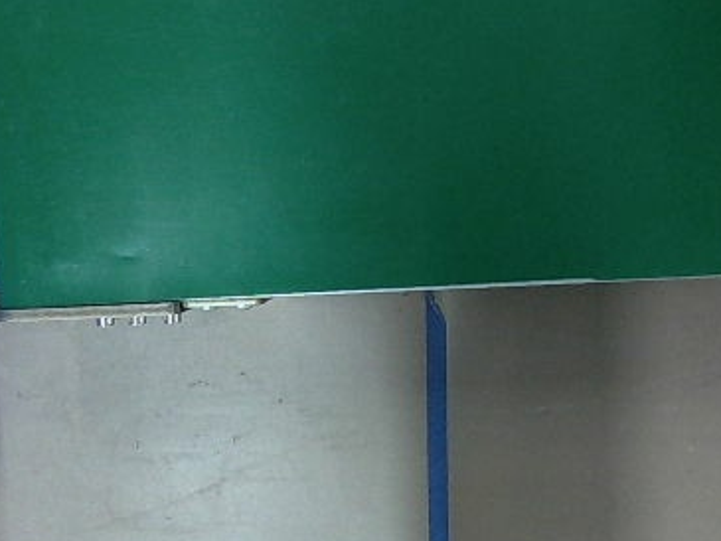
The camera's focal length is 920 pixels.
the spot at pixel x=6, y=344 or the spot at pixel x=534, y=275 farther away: spot at pixel x=6, y=344
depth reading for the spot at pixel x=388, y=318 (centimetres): 44.5
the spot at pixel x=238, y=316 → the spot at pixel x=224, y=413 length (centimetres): 4.9
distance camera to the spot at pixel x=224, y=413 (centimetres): 45.1
